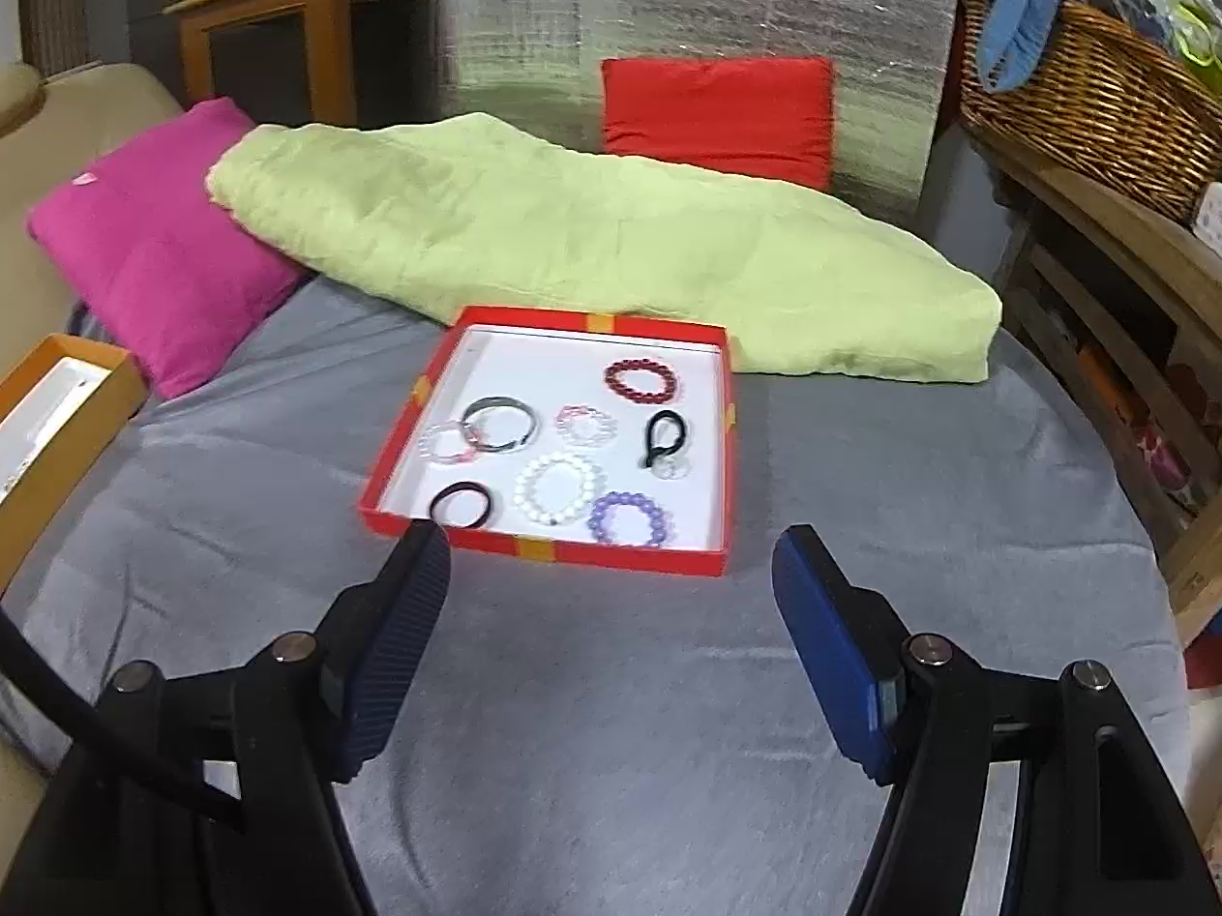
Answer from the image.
Prompt: In standard image coordinates, is the x value of the pink cushion at [152, 252] less than half the image width?
Response: Yes

Prompt: If this photo were rotated 180 degrees, would the pink cushion at [152, 252] end up left of centre?
Response: No

